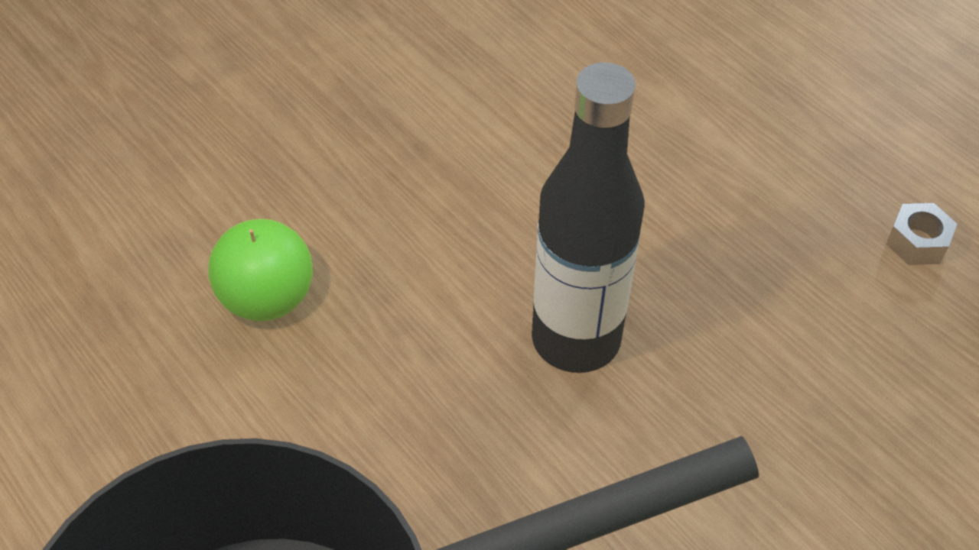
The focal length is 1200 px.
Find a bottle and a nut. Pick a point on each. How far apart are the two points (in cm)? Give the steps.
Bottle: at (589, 229), depth: about 66.2 cm
Nut: at (927, 224), depth: about 84.2 cm
Difference across the image: about 25.3 cm
Depth difference = 84.2 - 66.2 = 18.0 cm
Straight-line distance = sqrt(difference across the image^2 + depth difference^2) = sqrt(25.3^2 + 18.0^2) = 31.0 cm
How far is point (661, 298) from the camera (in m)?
0.814
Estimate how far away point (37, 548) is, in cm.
70.3
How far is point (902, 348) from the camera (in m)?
0.790
